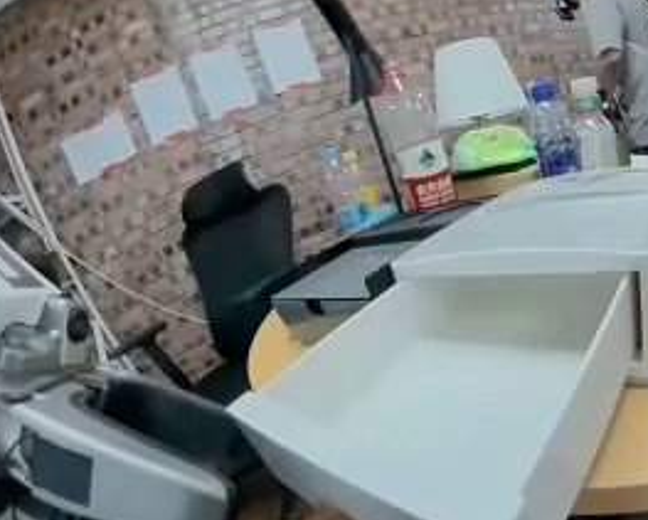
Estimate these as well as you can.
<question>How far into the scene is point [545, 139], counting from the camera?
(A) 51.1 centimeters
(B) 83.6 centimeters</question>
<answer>A</answer>
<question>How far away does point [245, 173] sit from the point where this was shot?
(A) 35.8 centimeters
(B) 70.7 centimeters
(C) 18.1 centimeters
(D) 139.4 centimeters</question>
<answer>D</answer>
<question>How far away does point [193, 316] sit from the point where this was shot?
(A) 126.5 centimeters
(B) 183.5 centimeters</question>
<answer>B</answer>
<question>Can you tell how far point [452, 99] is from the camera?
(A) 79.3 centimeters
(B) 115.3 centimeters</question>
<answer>A</answer>
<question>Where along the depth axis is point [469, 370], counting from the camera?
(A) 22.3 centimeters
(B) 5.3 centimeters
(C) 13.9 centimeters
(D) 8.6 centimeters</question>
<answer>A</answer>
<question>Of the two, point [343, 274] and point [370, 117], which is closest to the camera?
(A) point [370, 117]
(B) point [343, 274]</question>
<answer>B</answer>
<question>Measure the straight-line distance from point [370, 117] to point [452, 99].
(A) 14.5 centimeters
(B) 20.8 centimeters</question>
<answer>B</answer>
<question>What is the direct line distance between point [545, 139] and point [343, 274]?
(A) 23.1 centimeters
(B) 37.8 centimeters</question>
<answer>B</answer>
